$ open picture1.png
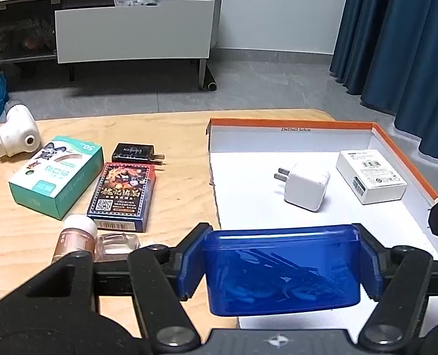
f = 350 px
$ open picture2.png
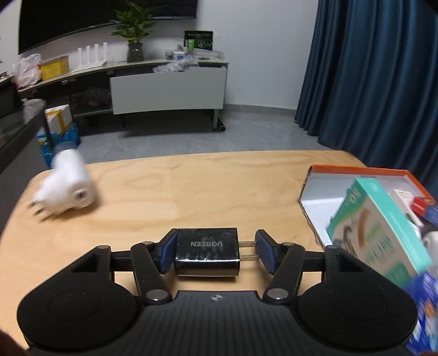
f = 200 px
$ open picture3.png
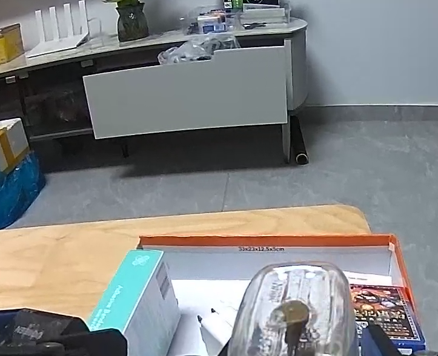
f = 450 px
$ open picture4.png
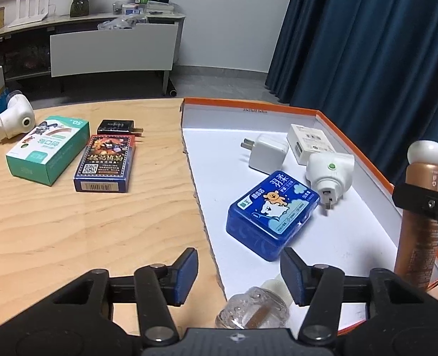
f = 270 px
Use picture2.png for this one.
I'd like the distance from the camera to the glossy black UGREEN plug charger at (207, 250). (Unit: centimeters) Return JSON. {"value_cm": 13.2}
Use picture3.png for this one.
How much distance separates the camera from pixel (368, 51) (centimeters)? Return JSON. {"value_cm": 163.3}
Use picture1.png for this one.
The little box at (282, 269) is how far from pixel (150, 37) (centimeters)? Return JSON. {"value_cm": 125.7}
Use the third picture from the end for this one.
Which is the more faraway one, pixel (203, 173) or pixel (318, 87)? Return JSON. {"value": "pixel (318, 87)"}
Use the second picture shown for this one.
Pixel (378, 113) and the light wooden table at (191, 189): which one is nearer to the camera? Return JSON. {"value": "light wooden table at (191, 189)"}
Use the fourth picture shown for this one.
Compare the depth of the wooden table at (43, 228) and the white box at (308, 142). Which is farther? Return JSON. {"value": "white box"}
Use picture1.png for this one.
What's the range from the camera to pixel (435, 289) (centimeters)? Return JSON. {"value_cm": 8.6}
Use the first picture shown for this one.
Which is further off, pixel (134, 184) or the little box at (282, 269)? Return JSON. {"value": "pixel (134, 184)"}
